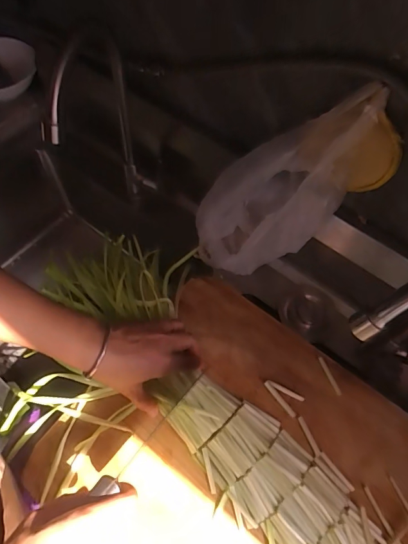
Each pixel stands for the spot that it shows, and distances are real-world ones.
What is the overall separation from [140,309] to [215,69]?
12.59 inches

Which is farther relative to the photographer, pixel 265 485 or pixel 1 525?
pixel 265 485

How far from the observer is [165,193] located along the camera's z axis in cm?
66.4

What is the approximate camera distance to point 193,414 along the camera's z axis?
1.417 feet

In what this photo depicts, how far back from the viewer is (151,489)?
41.7cm

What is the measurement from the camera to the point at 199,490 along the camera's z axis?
42.2 centimetres

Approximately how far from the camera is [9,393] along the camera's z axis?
0.50 m

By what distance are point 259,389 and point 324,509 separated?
0.454ft

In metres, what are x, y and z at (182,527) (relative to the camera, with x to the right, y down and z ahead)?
(-0.023, 0.268, 0.406)

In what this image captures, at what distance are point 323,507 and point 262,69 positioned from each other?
0.49 metres

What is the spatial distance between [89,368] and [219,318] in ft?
0.63

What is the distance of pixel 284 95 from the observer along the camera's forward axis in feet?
1.49

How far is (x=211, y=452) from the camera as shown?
43.5 cm

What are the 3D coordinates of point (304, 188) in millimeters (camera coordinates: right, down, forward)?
(112, -94, 436)

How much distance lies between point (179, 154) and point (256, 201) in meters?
0.17

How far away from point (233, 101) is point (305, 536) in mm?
514

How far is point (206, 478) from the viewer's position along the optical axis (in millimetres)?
426

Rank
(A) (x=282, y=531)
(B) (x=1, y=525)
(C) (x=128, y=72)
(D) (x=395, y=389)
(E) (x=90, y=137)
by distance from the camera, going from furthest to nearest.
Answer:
(E) (x=90, y=137) → (C) (x=128, y=72) → (D) (x=395, y=389) → (A) (x=282, y=531) → (B) (x=1, y=525)

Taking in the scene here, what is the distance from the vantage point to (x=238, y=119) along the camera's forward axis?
0.53m

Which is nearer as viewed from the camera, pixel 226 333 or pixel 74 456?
pixel 74 456

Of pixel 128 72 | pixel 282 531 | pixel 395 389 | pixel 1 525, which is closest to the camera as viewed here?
pixel 1 525

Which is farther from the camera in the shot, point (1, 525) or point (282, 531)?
point (282, 531)

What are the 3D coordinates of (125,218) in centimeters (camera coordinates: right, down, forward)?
(-14.1, -9.6, 69.3)
